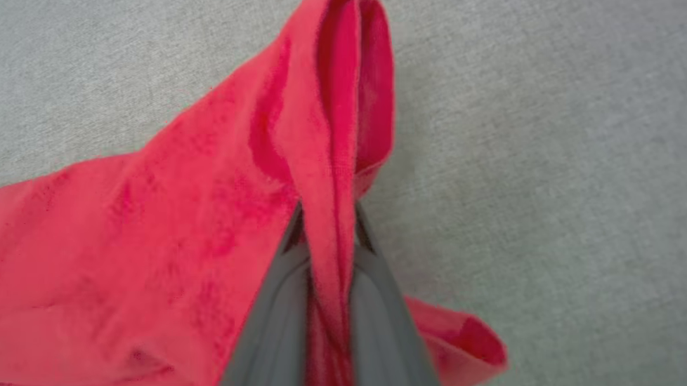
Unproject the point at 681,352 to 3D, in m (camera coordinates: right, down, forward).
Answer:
(0.115, 0.055, 0.119)

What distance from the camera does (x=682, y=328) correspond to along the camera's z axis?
12.0 centimetres

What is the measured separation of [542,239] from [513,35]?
8.5cm

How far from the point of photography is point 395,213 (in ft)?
0.464

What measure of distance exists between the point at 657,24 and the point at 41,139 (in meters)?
0.308

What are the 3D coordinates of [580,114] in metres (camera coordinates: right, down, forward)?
(0.092, -0.031, 0.136)

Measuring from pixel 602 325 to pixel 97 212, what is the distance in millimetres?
215

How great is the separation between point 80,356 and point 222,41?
162 mm

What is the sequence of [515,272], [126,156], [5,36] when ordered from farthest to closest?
1. [5,36]
2. [126,156]
3. [515,272]

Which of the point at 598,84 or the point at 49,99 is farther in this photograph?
the point at 49,99

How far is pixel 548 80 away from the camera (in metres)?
0.140

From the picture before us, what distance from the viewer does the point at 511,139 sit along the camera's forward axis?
0.138 metres

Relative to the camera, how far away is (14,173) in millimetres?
184

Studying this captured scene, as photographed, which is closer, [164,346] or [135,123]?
[164,346]

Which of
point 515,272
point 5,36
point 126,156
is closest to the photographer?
point 515,272

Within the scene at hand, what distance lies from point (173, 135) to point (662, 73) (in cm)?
20.4

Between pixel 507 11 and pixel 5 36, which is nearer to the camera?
pixel 507 11

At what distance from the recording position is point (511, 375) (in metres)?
0.127

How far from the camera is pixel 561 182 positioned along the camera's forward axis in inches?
5.25

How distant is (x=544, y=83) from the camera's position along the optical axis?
140mm

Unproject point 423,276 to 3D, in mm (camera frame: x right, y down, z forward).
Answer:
(31, 32, 137)

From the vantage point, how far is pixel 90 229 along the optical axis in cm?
15.6

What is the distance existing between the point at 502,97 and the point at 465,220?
0.173 feet
